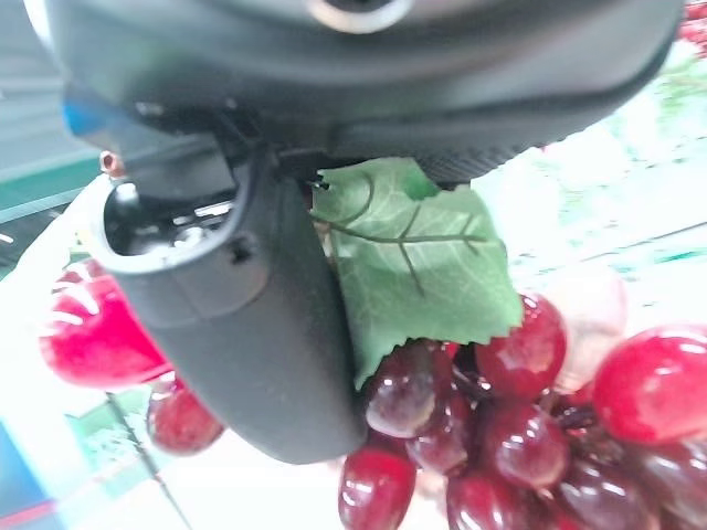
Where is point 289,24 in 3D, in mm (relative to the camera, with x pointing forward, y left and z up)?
(37, 7, 28)

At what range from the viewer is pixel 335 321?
7.0 centimetres

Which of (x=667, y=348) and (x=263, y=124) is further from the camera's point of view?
(x=667, y=348)

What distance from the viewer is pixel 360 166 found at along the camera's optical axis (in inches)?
2.53

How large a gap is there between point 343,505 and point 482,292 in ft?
0.258

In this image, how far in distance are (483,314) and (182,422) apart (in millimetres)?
83

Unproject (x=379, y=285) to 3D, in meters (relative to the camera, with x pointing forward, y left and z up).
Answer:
(0.070, -0.005, -0.002)

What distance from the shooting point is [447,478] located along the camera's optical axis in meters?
0.093

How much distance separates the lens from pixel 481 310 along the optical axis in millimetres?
70

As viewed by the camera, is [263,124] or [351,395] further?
[351,395]

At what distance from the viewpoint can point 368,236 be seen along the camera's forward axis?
2.65 inches

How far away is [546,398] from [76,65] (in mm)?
111

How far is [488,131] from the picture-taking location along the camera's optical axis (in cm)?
5.0

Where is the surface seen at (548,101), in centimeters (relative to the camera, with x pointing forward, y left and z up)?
(4.6, -2.7, 2.4)

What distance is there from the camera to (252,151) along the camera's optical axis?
5.1 cm

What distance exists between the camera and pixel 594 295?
86 millimetres

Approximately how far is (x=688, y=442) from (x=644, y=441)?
1.0 cm

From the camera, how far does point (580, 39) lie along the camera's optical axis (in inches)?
1.53

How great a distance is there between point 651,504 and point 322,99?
117 millimetres
